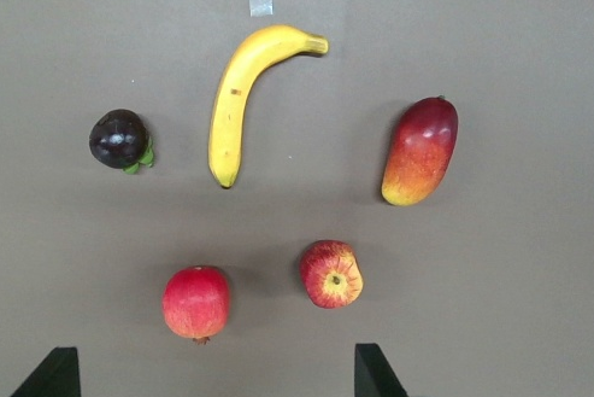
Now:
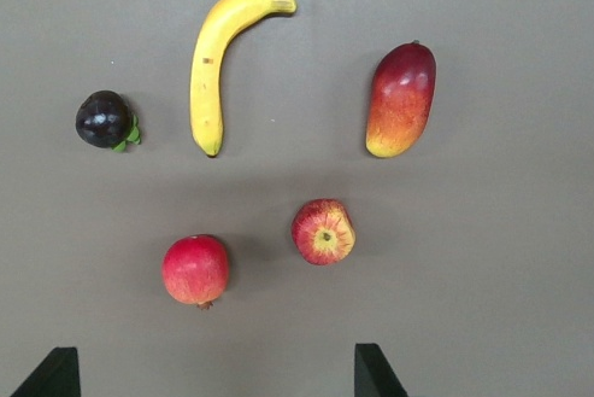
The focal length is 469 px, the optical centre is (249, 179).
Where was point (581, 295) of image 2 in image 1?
[570, 355]
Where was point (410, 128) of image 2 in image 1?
[429, 180]
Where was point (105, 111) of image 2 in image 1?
[124, 131]
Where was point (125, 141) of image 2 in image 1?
[138, 163]
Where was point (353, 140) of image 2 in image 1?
[368, 185]
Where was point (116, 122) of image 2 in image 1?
[134, 143]
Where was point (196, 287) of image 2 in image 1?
[199, 322]
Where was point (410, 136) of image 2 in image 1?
[427, 188]
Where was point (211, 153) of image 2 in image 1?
[226, 185]
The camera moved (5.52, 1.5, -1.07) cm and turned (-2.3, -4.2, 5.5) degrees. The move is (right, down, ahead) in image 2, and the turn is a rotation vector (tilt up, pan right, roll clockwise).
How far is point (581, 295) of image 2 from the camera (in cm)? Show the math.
Match in image 1: (570, 355)
Lens distortion: small
With the camera's turn undone = (570, 355) rotated by (2.3, 4.2, -5.5) degrees = (634, 309)
Shift in x = 634 - 581 = 53 px
Pixels from centre = 634 - 249 = 385 px
Depth = (focal length * move right - pixels from centre * move ahead) / shift = (469 * 5.52 - 385 * (-1.07)) / 53 = (2588.88 - (-411.95)) / 53 = 3000.83 / 53 = 56.6 cm
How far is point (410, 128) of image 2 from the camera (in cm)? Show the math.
Match in image 1: (429, 180)
Lens distortion: small
With the camera's turn undone = (429, 180) rotated by (2.3, 4.2, -5.5) degrees = (468, 141)
Shift in x = 468 - 410 = 58 px
Pixels from centre = 468 - 249 = 219 px
Depth = (focal length * move right - pixels from centre * move ahead) / shift = (469 * 5.52 - 219 * (-1.07)) / 58 = (2588.88 - (-234.33)) / 58 = 2823.21 / 58 = 48.7 cm
